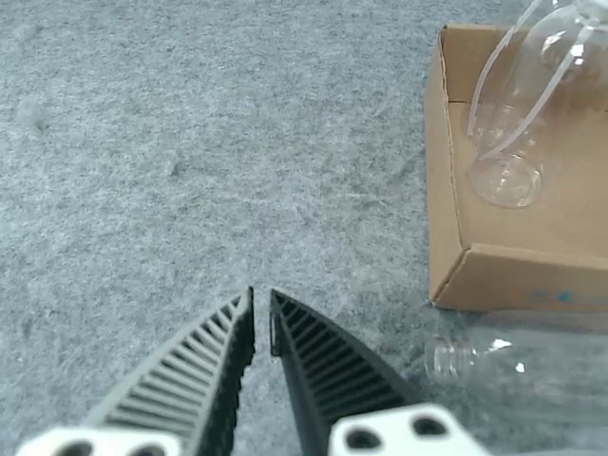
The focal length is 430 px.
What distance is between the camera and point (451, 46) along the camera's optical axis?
0.29m

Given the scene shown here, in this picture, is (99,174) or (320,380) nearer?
(320,380)

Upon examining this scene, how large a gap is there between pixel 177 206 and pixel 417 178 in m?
0.16

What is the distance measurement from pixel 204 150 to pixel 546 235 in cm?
23.4

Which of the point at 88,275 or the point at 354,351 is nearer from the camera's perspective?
the point at 354,351

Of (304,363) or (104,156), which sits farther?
(104,156)

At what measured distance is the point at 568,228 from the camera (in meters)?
0.28

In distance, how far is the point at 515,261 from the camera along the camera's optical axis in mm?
187

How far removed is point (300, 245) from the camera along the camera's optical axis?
0.887 ft

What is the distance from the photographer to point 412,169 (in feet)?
0.98

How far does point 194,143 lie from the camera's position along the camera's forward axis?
0.31 m

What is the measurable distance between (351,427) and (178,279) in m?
0.20

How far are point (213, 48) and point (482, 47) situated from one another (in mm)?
209

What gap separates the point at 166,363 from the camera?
9.3cm

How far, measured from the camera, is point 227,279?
0.849 feet

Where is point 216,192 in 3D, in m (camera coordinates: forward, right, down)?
(0.291, -0.054, -0.024)

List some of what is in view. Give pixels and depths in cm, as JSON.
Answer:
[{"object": "cardboard box", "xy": [494, 271], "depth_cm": 19.6}]

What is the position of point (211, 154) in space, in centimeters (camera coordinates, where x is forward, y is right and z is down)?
(30.7, -6.0, -5.3)
